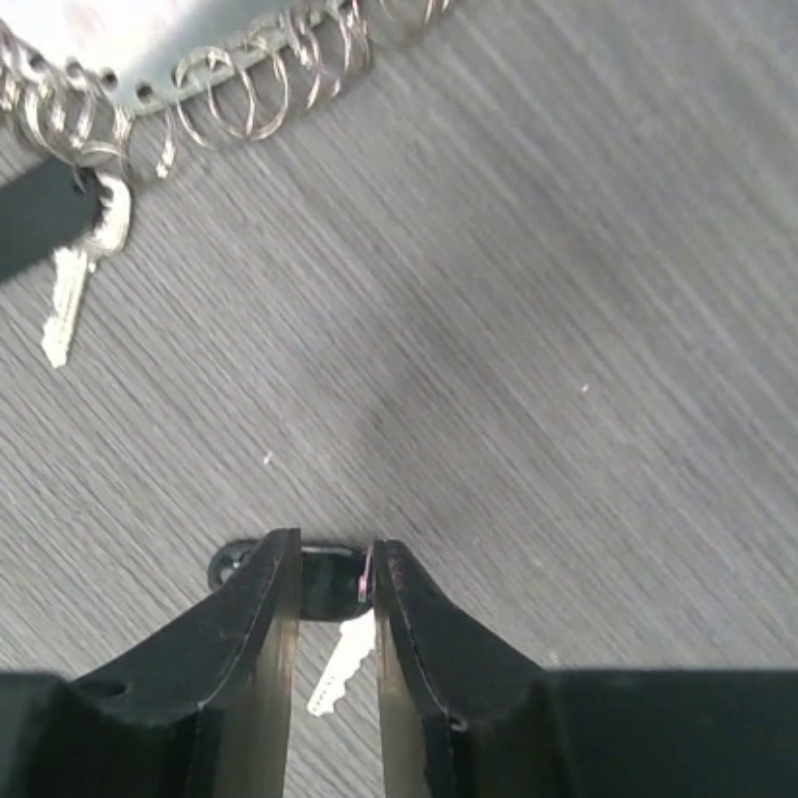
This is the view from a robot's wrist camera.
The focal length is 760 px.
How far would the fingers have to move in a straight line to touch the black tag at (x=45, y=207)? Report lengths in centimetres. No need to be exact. 12 cm
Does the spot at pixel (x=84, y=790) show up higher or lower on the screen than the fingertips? lower
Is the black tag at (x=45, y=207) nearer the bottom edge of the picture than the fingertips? no
